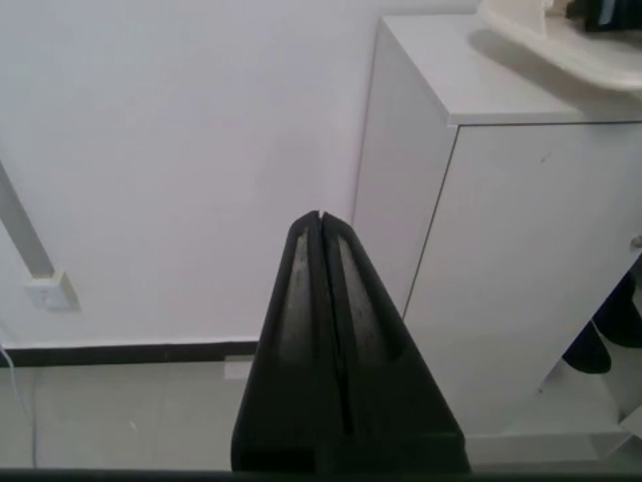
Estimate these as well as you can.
Give me the depth of pixel x=104, y=127. Reply in plain English.
Answer:
Pixel x=104, y=127 is at a depth of 50 centimeters.
Give me the depth of pixel x=389, y=48. Reply in plain English.
Answer:
Pixel x=389, y=48 is at a depth of 41 centimeters.
Give me the depth of pixel x=258, y=226. Reply in plain English.
Answer:
Pixel x=258, y=226 is at a depth of 62 centimeters.
Give me the depth of pixel x=182, y=299. Reply in plain English.
Answer:
Pixel x=182, y=299 is at a depth of 70 centimeters.
Give me the depth of pixel x=15, y=427. Reply in plain English.
Answer:
Pixel x=15, y=427 is at a depth of 70 centimeters.
